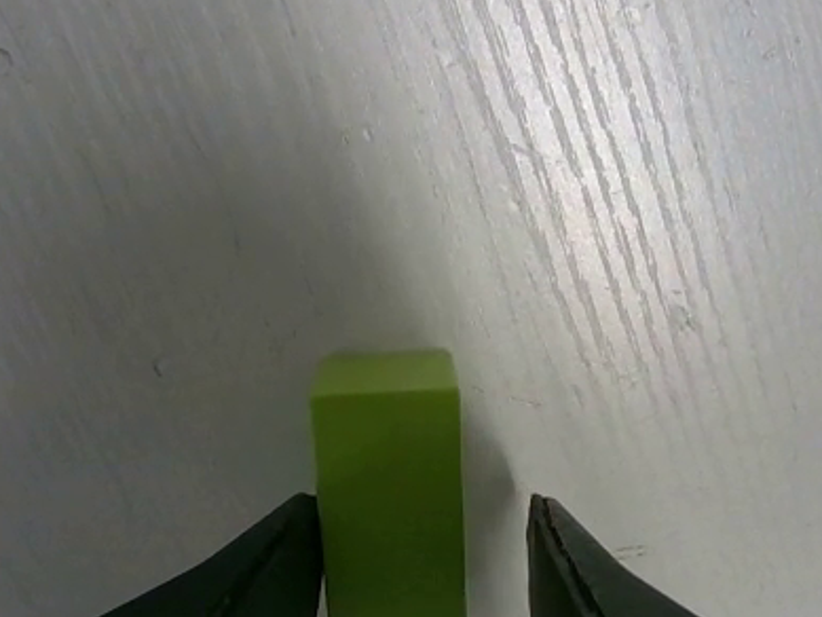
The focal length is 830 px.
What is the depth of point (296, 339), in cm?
15.0
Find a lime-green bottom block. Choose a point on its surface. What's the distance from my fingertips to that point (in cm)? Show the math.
Where the fingertips would meet: pixel (423, 519), depth ≈ 14.9 cm
Lime-green bottom block: pixel (385, 408), depth ≈ 13.0 cm
Forward = object depth − fingertip depth = 13.0 − 14.9 = -1.9 cm
Right of the fingertips ≈ -0.5 cm
Down from the fingertips ≈ -1.9 cm
Straight-line distance = √(forward² + right² + down²) = √((-1.9)² + (-0.5)² + (-1.9)²) = 2.7 cm
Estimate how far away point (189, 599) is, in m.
0.096
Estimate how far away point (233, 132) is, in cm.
13.8
